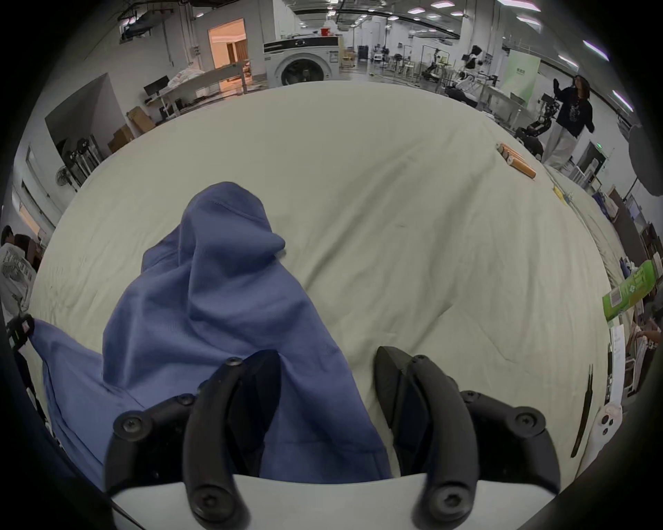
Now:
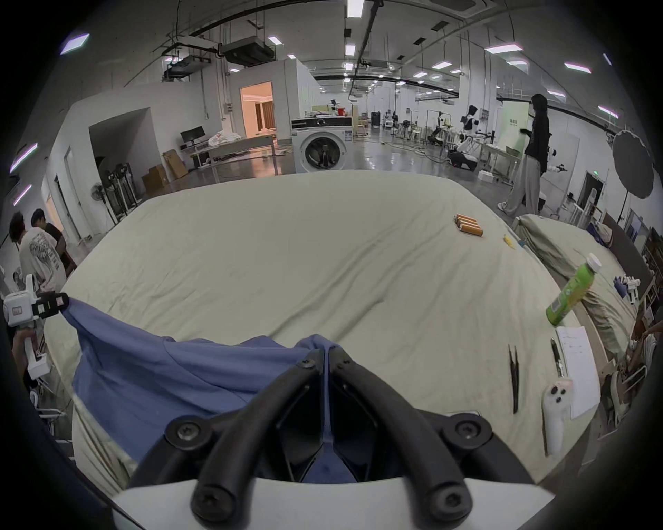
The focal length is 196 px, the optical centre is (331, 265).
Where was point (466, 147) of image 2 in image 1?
[466, 86]
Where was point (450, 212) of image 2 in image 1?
[489, 139]
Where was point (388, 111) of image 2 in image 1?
[377, 45]
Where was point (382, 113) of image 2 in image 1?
[370, 46]
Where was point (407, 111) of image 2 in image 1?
[399, 46]
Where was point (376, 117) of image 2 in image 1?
[364, 50]
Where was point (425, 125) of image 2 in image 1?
[419, 60]
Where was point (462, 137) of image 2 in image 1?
[462, 75]
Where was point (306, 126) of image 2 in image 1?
[282, 48]
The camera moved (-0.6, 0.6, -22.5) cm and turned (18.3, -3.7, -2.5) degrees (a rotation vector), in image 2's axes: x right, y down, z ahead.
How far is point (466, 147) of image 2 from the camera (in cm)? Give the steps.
Match in image 1: (466, 86)
Lens distortion: too large to triangulate
Estimated depth ≈ 323.1 cm
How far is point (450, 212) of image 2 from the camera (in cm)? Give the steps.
Match in image 1: (489, 139)
Lens distortion: too large to triangulate
Estimated depth ≈ 55.7 cm
